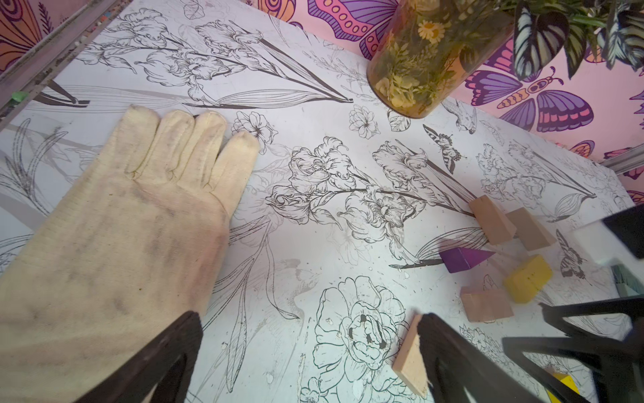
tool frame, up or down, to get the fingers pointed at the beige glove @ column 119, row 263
The gripper should go down.
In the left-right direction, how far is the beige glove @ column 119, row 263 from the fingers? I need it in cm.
My estimate is 15.1 cm to the left.
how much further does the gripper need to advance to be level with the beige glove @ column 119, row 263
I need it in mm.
Close to 75 mm.
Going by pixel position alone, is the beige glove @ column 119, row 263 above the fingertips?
Yes.
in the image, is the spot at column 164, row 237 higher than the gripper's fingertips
Yes.
